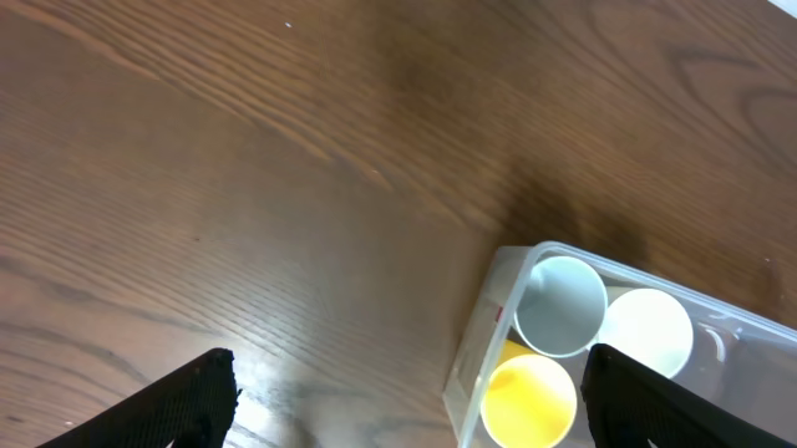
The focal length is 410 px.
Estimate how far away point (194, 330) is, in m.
0.356
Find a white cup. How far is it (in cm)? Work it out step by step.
Location: (561, 312)
Endpoints: (544, 354), (581, 260)
Size in pixels = sqrt((581 - 544)^2 + (354 - 260)^2) = 101 px
Real size: about 8.0 cm
Distance from the camera = focal length * real size / size in pixels = 410 * 8.0 / 101 = 32.5 cm
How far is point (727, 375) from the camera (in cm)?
43.7
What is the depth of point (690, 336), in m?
0.325
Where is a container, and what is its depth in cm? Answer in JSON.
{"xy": [740, 371], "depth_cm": 43.9}
